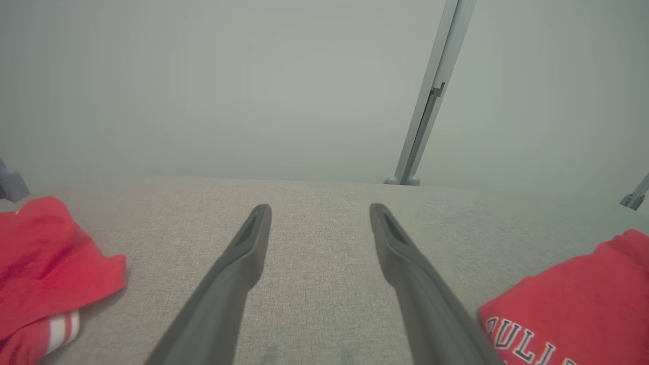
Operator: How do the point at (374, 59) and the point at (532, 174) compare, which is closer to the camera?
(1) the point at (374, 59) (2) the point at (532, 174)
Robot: 1
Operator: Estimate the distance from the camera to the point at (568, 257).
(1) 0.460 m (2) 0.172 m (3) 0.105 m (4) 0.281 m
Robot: 4
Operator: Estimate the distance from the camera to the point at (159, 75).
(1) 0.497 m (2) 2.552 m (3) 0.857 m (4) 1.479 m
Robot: 1
